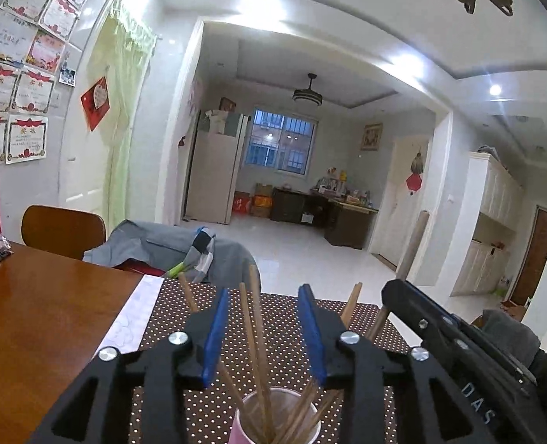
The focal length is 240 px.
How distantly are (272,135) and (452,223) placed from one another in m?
3.559

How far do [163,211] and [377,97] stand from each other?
11.815 feet

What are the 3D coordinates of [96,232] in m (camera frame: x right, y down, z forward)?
(-0.577, 0.029, 0.628)

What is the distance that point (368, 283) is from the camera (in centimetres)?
257.4

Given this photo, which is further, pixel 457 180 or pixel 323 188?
pixel 323 188

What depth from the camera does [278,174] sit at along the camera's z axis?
4.743m

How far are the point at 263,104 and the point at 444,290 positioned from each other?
4467 mm

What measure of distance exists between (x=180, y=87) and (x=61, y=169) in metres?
1.316

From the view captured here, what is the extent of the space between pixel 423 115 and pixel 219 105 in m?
3.286

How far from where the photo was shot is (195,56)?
1.827 meters

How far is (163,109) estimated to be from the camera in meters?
1.823

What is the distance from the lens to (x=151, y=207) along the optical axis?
202.0 cm

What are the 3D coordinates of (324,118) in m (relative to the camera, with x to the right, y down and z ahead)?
(1.077, -2.155, 4.578)

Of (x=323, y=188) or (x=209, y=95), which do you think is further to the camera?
(x=323, y=188)

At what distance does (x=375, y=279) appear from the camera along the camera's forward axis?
8.962 feet

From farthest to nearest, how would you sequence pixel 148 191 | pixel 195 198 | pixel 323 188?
pixel 323 188
pixel 195 198
pixel 148 191

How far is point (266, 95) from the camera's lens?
167.97 inches

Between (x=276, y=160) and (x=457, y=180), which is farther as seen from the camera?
(x=276, y=160)

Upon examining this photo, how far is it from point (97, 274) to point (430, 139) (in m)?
3.655

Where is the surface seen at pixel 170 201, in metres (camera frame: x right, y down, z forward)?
(-1.096, -0.221, 2.380)

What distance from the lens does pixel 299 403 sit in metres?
0.182

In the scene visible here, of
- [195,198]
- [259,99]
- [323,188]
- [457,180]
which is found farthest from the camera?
[323,188]

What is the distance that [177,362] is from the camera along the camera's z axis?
2.64 inches
